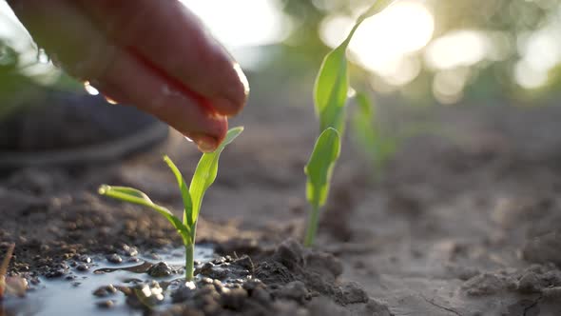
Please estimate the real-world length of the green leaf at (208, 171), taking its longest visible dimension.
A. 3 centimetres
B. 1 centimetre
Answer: A
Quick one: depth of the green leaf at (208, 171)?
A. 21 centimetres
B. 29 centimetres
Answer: A
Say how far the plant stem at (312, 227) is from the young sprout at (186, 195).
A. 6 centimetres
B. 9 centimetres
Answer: A
